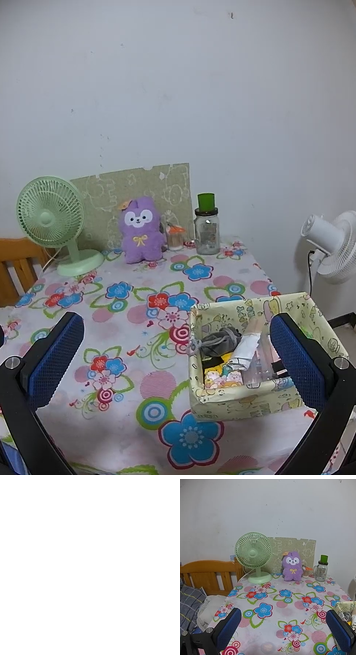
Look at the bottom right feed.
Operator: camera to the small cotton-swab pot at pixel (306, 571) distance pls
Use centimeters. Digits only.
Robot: 73.3
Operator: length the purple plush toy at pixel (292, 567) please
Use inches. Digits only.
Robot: 8.3
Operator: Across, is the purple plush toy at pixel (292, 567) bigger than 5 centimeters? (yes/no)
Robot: Yes
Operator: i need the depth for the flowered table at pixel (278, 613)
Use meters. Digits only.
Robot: 0.416
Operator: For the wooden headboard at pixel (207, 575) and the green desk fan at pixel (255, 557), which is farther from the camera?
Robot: wooden headboard
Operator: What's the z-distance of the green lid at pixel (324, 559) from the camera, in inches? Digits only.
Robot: 25.4
